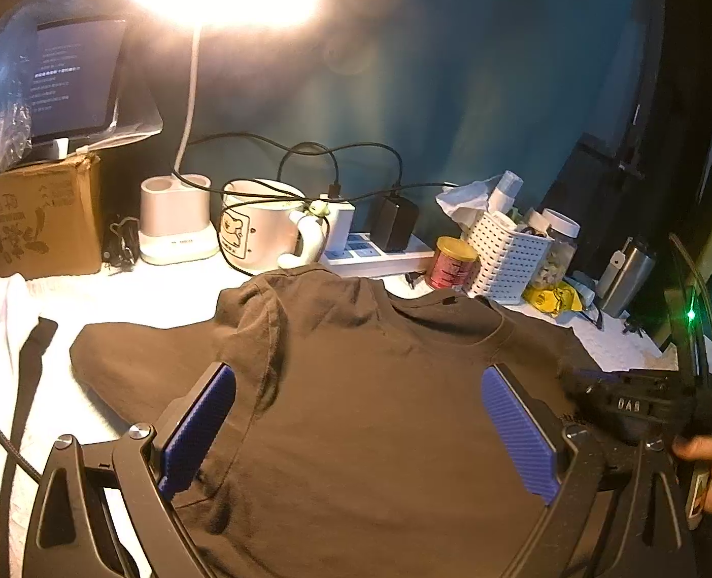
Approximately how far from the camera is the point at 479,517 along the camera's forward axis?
0.167 m

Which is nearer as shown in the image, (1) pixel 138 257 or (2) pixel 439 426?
(2) pixel 439 426

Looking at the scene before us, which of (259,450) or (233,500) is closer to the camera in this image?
(233,500)

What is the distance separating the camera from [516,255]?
1.220 feet

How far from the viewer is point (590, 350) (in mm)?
370

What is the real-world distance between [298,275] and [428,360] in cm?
15.1

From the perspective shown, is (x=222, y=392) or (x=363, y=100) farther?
(x=363, y=100)

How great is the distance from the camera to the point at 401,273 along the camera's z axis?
0.421 metres

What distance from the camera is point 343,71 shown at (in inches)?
11.16

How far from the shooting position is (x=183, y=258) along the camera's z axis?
31.6 cm

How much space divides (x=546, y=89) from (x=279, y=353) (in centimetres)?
43.3

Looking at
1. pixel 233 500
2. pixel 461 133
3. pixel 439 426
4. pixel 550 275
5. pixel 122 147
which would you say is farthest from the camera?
pixel 550 275

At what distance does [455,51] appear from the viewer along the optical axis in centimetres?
26.7

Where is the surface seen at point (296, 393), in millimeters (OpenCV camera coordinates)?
(-46, 80, 229)

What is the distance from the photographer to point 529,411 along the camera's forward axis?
7.5 cm

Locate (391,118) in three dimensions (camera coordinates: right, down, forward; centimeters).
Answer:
(4.1, -20.0, 32.7)

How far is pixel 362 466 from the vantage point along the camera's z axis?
18.9cm

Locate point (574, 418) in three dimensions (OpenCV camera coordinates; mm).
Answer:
(234, 141, 256)

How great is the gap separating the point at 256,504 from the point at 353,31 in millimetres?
413

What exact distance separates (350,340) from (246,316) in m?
0.100

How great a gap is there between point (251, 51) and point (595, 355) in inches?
23.80

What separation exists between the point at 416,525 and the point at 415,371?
143mm

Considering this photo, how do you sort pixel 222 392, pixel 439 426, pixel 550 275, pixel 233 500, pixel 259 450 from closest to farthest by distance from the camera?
1. pixel 222 392
2. pixel 233 500
3. pixel 259 450
4. pixel 439 426
5. pixel 550 275
